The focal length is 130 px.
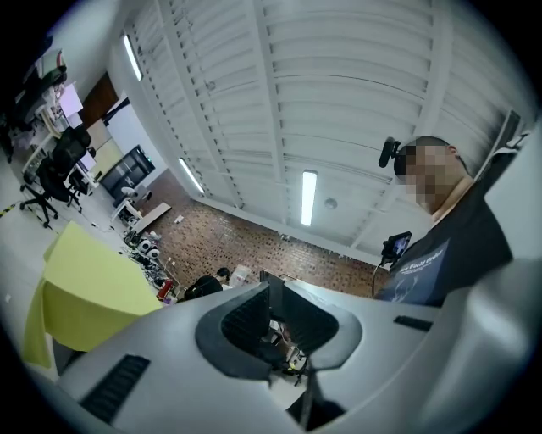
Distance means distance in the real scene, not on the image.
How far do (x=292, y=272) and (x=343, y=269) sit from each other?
1.09 m

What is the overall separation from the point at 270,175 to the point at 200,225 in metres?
2.73

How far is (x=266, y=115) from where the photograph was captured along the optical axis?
4.423 ft

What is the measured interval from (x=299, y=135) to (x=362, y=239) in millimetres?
2257

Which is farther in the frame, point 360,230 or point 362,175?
point 360,230

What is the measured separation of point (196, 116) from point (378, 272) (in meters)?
4.79

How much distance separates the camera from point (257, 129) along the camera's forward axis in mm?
1746

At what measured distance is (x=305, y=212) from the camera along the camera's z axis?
214.9 centimetres

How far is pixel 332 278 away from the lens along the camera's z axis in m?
2.34

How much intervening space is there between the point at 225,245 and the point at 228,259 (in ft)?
1.35

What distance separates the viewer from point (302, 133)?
152.8cm

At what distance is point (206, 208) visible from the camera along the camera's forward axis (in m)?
4.05

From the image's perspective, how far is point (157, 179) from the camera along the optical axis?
6.37m

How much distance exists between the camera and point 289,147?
1.79 metres

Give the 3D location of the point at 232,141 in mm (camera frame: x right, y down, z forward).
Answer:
(-771, -1442, 2125)

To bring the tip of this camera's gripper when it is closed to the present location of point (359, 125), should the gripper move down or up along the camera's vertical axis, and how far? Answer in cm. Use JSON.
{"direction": "up", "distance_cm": 111.4}

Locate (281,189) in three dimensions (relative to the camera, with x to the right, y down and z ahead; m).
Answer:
(0.146, -0.537, 2.351)

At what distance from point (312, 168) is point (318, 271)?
200.5 centimetres

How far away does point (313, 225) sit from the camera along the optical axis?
3.02 metres

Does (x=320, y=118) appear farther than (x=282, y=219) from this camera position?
No

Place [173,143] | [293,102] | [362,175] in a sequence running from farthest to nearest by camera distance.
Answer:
[173,143] → [362,175] → [293,102]

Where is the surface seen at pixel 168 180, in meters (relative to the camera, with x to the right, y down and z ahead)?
(-5.899, -2.082, 5.825)

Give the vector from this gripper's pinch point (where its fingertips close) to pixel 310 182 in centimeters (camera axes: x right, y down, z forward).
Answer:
(47.3, -52.0, 150.5)

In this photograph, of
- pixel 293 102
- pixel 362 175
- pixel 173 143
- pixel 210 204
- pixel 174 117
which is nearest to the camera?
pixel 293 102

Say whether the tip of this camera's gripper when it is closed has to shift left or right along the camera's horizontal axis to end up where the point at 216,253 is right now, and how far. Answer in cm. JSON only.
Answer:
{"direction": "left", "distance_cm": 145.6}

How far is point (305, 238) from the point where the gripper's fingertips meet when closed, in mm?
2976

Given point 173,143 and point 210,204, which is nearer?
point 173,143
